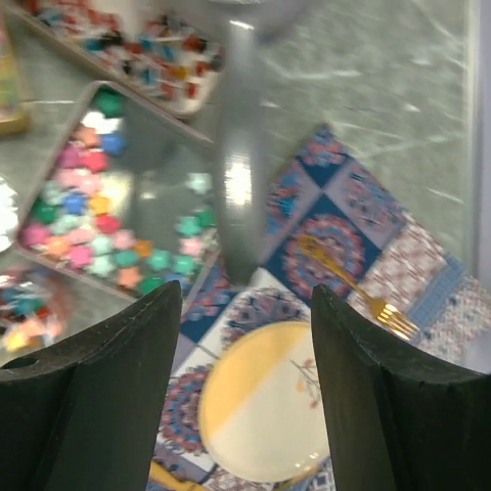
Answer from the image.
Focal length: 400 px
the metal scoop distance (gripper tips) (meters)	0.09
the yellow plate at pixel <261, 413> offset from the fingertips along pointing direction (meters)	0.07
